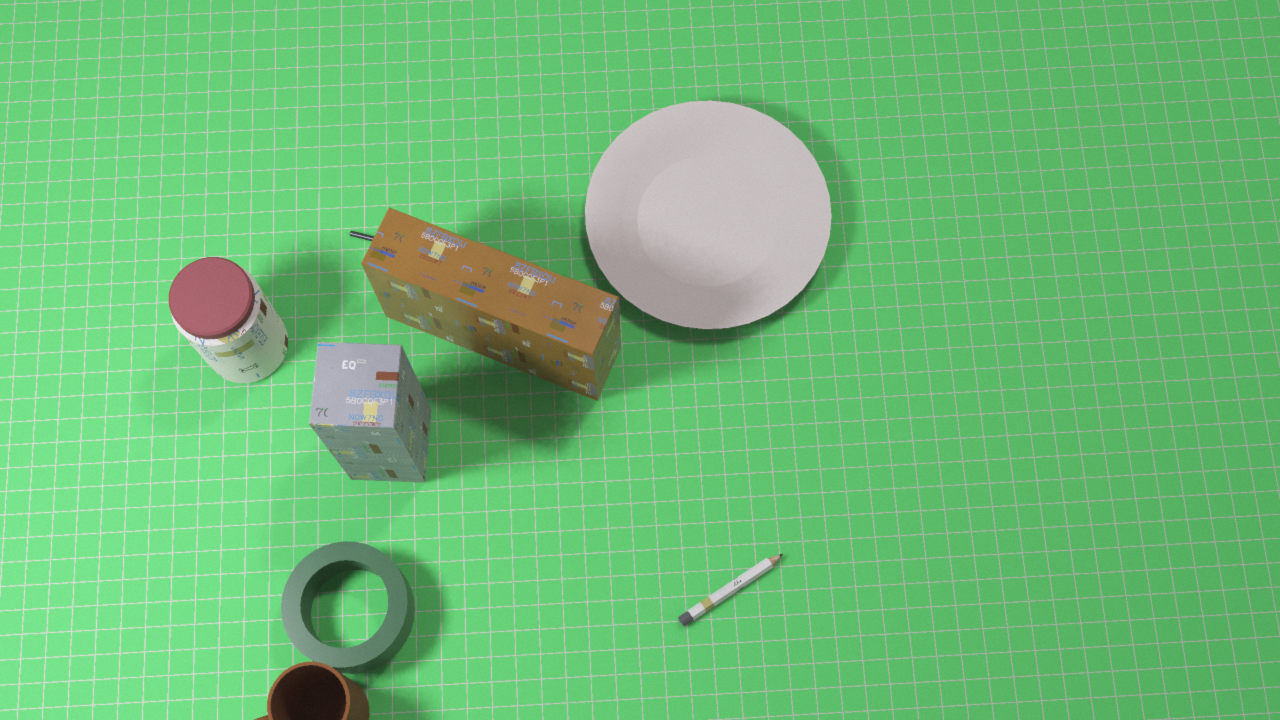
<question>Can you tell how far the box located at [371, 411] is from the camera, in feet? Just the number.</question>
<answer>4.2</answer>
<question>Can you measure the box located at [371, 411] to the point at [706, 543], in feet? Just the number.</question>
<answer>1.1</answer>
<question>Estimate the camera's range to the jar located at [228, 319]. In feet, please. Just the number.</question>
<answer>4.5</answer>
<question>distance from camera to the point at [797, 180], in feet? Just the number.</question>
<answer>5.1</answer>
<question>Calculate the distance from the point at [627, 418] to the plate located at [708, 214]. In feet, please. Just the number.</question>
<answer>0.7</answer>
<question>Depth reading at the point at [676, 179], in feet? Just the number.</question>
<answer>5.1</answer>
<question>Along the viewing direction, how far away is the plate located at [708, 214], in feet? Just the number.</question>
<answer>5.1</answer>
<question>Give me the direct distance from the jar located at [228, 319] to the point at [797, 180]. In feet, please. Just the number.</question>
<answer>1.8</answer>
